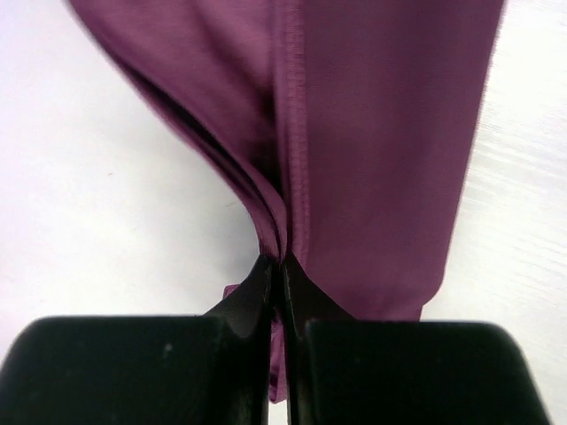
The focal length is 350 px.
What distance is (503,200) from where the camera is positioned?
0.150 m

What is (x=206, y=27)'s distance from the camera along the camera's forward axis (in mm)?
149

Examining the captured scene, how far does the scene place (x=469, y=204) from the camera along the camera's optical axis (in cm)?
15.5

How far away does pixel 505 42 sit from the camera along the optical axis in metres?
0.126

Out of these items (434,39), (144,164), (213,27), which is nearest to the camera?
(434,39)

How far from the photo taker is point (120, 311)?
10.16 inches

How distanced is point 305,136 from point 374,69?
0.037 m

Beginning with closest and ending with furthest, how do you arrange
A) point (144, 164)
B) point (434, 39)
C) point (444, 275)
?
point (434, 39)
point (444, 275)
point (144, 164)

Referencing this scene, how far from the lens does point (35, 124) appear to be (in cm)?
20.3

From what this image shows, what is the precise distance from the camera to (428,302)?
0.599 feet

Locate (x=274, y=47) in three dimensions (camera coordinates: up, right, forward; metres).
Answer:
(0.068, -0.004, 0.140)

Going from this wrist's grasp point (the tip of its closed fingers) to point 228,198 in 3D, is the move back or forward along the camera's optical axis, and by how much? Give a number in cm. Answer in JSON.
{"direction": "forward", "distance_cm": 3.9}

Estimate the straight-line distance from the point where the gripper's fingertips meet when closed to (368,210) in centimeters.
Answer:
4.7

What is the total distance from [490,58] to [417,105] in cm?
2.9

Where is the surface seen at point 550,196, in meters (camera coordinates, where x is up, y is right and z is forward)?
(0.008, 0.112, 0.144)

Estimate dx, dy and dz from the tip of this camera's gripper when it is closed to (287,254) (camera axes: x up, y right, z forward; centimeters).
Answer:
(0.2, 0.5, -1.2)

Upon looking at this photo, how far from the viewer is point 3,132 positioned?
8.39 inches

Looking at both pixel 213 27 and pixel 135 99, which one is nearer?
pixel 213 27

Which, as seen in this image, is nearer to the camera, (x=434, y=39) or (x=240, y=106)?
(x=434, y=39)

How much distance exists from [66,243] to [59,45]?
0.431 ft

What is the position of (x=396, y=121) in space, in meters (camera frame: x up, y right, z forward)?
(0.038, 0.046, 0.141)

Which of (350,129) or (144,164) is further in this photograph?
(144,164)

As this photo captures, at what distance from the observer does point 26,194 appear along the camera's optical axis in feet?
0.759

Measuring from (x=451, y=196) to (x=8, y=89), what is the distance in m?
0.245

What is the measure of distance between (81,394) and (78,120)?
0.663 feet

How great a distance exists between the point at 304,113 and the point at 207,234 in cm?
9.5

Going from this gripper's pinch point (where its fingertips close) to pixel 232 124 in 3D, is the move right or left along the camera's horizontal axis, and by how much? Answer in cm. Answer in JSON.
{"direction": "left", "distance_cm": 2.0}
